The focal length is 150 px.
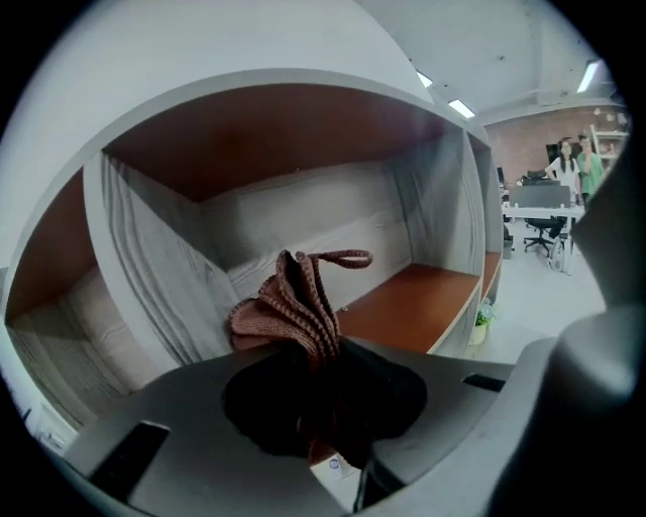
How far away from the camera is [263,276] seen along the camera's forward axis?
0.182 metres

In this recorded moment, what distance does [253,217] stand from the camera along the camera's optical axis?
16.8cm

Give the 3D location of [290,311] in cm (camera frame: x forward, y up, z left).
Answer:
(9.1, -3.4, 2.0)

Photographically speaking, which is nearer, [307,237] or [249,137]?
[249,137]

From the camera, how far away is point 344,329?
0.611 ft

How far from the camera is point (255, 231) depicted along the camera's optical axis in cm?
17.2

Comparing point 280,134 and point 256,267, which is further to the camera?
point 256,267

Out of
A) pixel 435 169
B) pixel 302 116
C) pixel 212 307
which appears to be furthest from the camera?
pixel 435 169

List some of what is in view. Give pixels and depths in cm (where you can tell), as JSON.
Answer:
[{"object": "divider", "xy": [140, 269]}, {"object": "brown board", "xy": [415, 302], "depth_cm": 18.2}, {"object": "bunched cloth", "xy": [294, 302], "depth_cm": 9.2}]

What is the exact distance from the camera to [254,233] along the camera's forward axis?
0.171m

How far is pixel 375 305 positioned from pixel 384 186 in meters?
0.194

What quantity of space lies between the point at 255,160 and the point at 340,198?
0.406 ft

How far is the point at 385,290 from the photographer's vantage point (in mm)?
232

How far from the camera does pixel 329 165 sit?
0.192 meters

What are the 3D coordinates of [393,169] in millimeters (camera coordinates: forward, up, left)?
(235, 159, -125)

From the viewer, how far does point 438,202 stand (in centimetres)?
19.4

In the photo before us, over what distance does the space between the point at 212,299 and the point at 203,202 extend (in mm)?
112

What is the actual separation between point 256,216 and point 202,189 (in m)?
0.067
